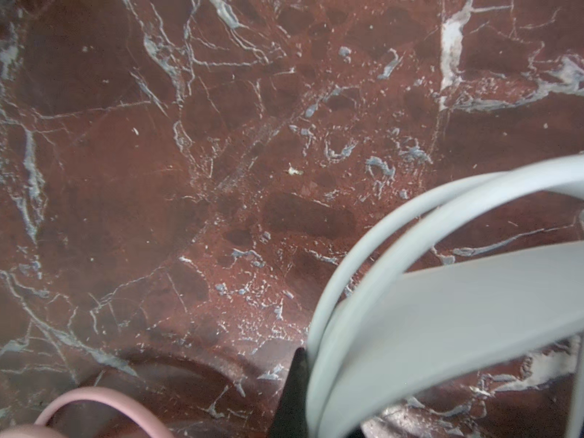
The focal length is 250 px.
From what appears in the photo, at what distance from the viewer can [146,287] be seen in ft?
0.532

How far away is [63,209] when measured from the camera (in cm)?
17.3

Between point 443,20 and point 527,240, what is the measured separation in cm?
11.7

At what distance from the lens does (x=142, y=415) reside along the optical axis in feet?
0.447

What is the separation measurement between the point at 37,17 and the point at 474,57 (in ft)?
0.874

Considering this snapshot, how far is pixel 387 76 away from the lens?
130mm

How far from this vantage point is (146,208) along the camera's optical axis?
0.161m

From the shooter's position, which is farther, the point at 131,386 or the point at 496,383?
the point at 131,386

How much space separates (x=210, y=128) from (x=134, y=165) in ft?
0.176

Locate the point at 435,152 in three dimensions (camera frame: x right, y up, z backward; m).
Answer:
(0.078, 0.034, -0.126)

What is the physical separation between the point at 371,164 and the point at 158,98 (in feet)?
0.438

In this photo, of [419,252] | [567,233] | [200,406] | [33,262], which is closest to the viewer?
[419,252]

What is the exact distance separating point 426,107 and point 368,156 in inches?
1.52

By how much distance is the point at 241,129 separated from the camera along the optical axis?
0.147 metres

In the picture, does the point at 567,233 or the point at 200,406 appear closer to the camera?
the point at 567,233

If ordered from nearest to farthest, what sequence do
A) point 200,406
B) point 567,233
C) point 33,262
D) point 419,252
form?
point 419,252
point 567,233
point 200,406
point 33,262

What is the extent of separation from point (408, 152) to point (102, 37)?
19.8cm

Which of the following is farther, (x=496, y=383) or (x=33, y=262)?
(x=33, y=262)

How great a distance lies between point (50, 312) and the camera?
0.580 feet

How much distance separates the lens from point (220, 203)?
0.495 ft

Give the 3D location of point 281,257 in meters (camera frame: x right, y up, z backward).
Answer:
(-0.005, -0.021, -0.144)

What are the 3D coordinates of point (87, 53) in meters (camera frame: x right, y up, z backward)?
(-0.127, 0.097, -0.166)

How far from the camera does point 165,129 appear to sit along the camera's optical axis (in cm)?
15.7
